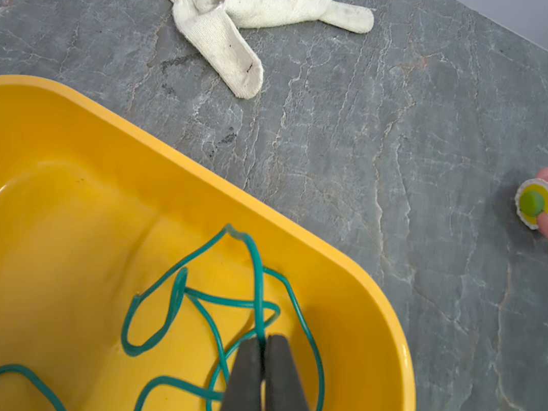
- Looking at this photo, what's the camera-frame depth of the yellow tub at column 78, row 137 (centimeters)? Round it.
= 18
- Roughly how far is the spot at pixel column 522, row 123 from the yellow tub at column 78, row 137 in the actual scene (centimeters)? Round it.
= 34
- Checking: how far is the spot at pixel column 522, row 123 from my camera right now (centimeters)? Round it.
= 30
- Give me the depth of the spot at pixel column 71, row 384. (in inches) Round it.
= 7
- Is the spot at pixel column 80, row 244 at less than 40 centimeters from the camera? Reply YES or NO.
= YES
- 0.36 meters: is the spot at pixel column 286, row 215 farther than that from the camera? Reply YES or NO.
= NO
